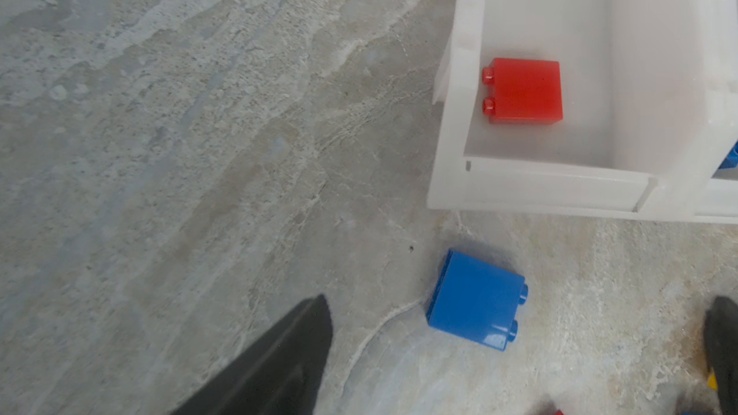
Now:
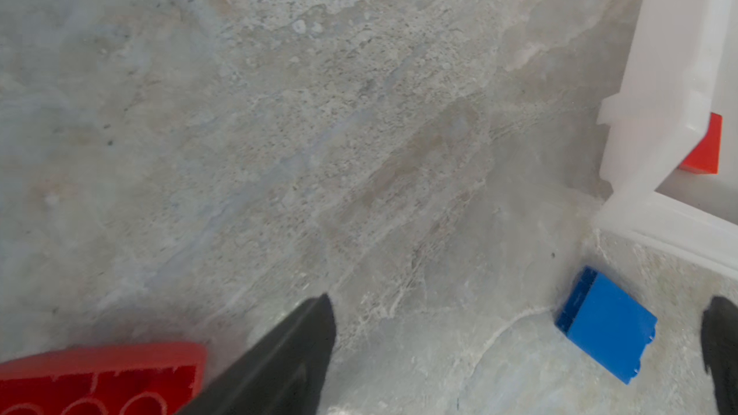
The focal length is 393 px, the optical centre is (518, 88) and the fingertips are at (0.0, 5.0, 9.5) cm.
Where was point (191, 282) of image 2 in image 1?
out of view
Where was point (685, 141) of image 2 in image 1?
[463, 100]
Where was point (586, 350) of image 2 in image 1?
[452, 331]
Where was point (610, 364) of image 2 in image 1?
[481, 337]
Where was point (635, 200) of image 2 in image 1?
[451, 171]
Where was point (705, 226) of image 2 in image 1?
[541, 176]
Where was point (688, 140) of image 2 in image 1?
[465, 98]
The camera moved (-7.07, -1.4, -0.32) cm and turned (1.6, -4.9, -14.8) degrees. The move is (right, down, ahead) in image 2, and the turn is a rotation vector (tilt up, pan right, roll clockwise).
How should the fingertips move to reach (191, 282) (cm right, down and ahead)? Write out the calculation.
Match in image 1: out of view, so can't triangulate
Estimated depth ~ 15.6 cm
Right of the camera ~ -13.0 cm
Down from the camera ~ 7.2 cm
Offset = (right, down, depth) - fingertips = (-13.0, 7.2, 15.6) - (0.0, 5.0, 9.5) = (-13.0, 2.2, 6.1) cm
Is that point where the fingertips would close? no
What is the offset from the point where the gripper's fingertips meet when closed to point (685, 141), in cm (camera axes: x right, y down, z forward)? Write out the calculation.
Match in image 1: (463, 100)
Lens distortion: small
Corrected for the turn = (463, 100) rotated by (-1.6, 4.9, 14.8) degrees = (494, 101)
Parallax in x = 494 - 685 = -191 px
Pixels from centre = 494 - 518 = -24 px
Depth = (focal length * move right - pixels from centre * move ahead) / parallax = (393 * (-7.07) - (-24) * (-0.32)) / (-191) = (-2778.51 - 7.68) / (-191) = -2786.19 / (-191) = 14.6 cm
Right of the camera ~ 6.2 cm
Down from the camera ~ 1.8 cm
Offset = (right, down, depth) - fingertips = (6.2, 1.8, 14.6) - (0.0, 5.0, 9.5) = (6.2, -3.2, 5.1) cm
Is that point where the fingertips would close? no
